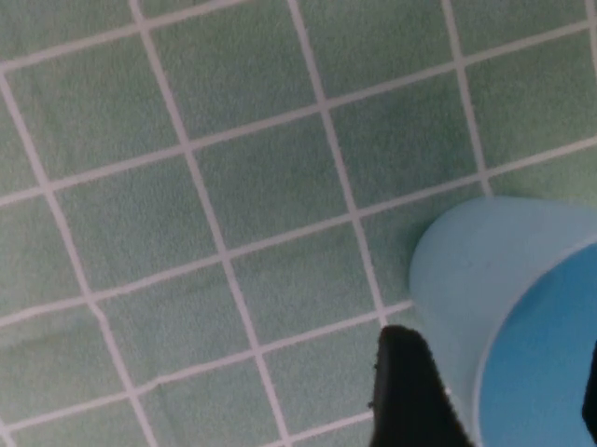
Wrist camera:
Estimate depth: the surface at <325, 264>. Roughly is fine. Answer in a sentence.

The depth of the surface at <325, 264> is 0.26 m.

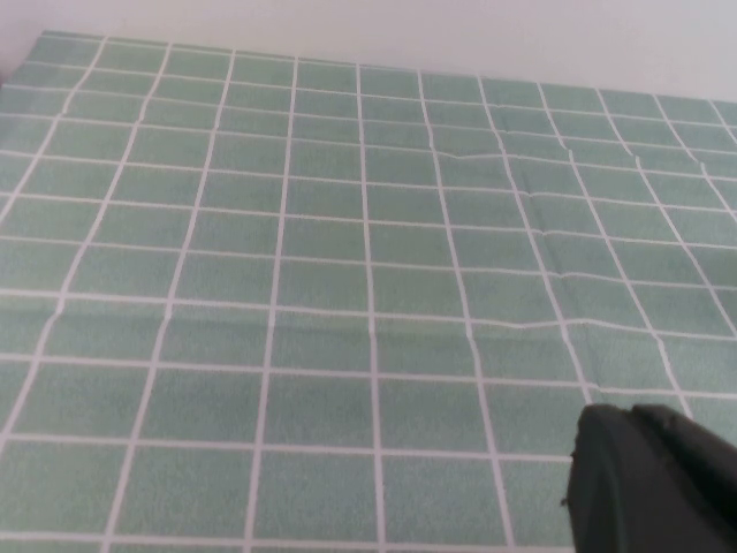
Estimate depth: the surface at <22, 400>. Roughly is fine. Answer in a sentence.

The depth of the surface at <22, 400> is 0.36 m.

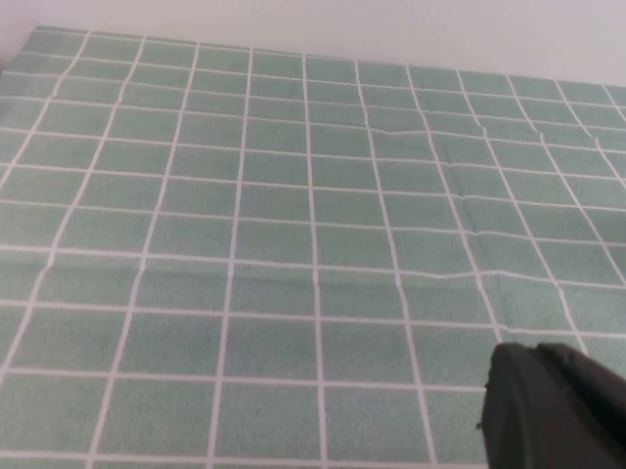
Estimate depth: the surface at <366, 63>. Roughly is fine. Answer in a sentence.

The depth of the surface at <366, 63> is 0.71 m.

